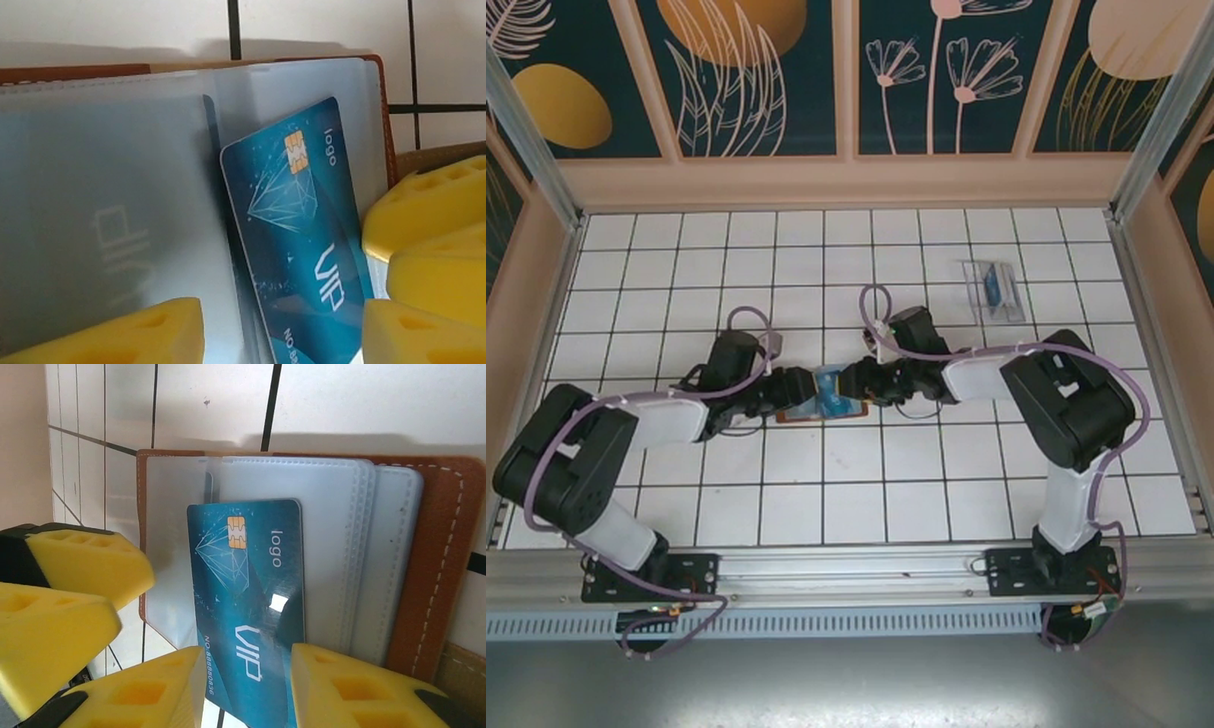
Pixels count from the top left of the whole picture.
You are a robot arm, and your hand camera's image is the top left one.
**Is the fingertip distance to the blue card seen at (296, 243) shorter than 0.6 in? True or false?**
false

